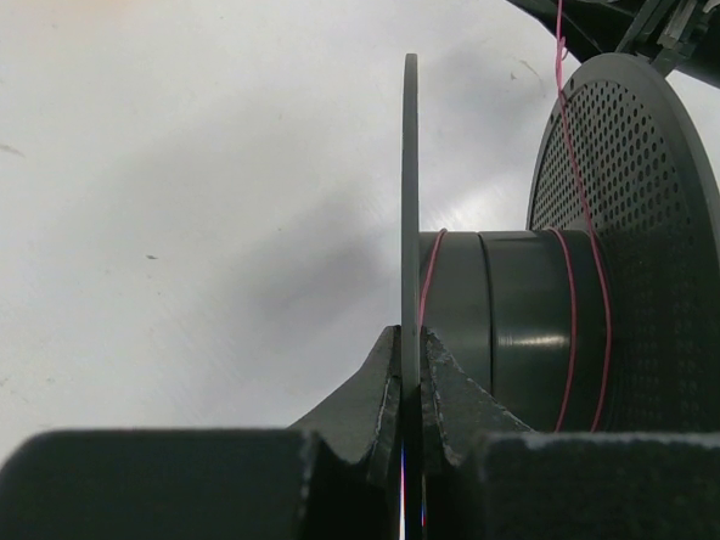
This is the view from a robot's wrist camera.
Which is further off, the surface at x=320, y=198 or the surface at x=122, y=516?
The surface at x=320, y=198.
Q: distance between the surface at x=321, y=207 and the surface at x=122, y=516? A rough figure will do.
369 mm.
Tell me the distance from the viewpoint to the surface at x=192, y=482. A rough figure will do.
33 mm.
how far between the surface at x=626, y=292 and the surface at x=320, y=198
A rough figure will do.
280 mm.
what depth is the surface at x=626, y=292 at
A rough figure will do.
143 mm.
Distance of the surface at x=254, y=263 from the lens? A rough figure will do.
391 mm.
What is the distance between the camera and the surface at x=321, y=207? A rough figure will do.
396 mm.
